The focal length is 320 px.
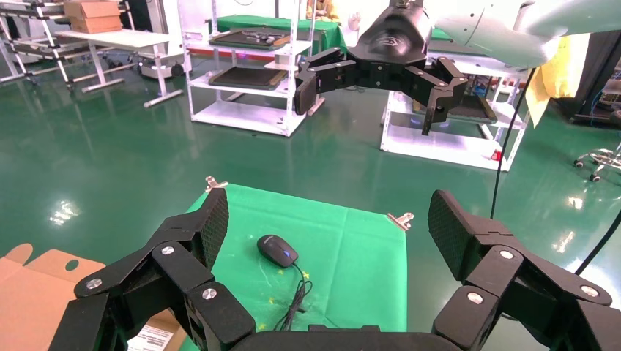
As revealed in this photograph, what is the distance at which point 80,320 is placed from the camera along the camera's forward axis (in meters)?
0.08

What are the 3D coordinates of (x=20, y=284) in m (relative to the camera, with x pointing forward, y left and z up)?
(0.598, 0.549, -0.198)

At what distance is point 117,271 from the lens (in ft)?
0.32

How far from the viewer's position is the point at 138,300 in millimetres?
97

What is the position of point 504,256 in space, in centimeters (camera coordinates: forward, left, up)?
(10.2, -6.2, -2.5)

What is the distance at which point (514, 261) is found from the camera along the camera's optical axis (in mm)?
99

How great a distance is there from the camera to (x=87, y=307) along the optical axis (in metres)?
0.08

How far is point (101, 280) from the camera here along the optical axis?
3.67 inches

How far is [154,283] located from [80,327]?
23 mm

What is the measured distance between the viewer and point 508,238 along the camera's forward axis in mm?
117

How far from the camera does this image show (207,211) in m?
0.13

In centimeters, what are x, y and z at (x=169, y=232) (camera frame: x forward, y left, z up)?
(11.7, 5.2, -2.0)

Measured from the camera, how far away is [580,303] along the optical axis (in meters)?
0.08
